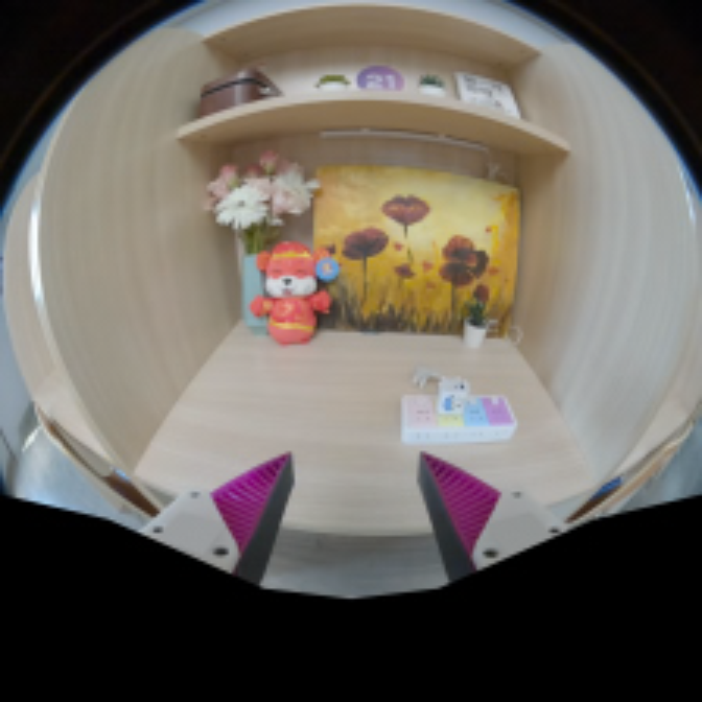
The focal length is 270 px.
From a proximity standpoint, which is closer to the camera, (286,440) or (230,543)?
(230,543)

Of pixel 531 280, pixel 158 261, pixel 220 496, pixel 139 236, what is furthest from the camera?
pixel 531 280

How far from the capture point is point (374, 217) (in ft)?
1.894

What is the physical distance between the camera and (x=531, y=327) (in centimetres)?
55.4

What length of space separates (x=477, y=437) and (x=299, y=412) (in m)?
0.293

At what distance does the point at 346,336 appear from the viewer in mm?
667

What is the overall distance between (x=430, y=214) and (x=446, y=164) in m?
0.162

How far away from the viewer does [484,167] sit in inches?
20.69

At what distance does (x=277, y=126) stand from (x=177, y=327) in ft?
1.603

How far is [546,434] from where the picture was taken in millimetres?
377

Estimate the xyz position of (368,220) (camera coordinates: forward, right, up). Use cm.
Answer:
(58.1, 3.8, 29.7)

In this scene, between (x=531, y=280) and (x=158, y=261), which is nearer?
(x=158, y=261)

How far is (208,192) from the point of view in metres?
0.498

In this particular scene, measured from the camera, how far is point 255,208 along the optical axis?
491mm

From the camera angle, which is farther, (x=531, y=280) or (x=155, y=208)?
(x=531, y=280)

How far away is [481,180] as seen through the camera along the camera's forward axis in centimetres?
51.2

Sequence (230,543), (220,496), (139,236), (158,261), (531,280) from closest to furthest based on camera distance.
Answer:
(230,543) < (220,496) < (139,236) < (158,261) < (531,280)

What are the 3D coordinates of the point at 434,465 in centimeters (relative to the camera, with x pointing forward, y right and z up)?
(13.1, 4.4, -6.1)

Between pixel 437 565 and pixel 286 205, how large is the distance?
1.196 meters

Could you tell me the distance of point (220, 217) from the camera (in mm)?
468

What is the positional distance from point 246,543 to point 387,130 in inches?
28.96

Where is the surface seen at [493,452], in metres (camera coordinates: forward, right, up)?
(0.360, 0.219, -0.158)

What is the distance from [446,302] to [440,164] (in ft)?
1.175
